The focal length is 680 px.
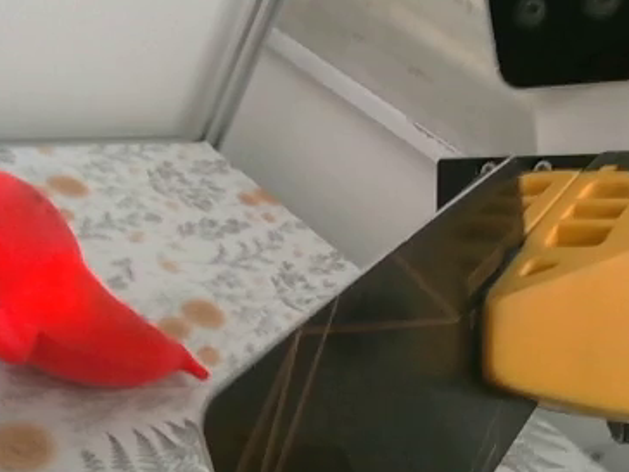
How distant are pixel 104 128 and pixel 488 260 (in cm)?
82.9

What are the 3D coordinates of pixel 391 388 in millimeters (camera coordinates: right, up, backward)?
(11, -21, -92)

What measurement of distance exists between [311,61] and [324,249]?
27.6 centimetres

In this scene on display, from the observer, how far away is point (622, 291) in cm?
11.6

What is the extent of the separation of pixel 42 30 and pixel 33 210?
34.0 centimetres

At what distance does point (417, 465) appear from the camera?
9.7 cm

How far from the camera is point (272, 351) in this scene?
0.07 metres

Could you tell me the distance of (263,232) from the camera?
78.5 cm

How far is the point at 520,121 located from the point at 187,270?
0.43 meters

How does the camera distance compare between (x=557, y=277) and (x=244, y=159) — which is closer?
(x=557, y=277)

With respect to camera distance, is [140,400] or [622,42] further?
[140,400]

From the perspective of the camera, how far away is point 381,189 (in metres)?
0.90

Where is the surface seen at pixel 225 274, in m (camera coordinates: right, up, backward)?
(-0.087, -0.038, -0.674)

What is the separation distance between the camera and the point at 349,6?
890 mm

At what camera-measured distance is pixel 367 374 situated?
88 millimetres

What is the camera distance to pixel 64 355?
438 millimetres

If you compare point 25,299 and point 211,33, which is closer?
point 25,299

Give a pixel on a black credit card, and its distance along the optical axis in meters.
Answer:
(368, 400), 0.088 meters
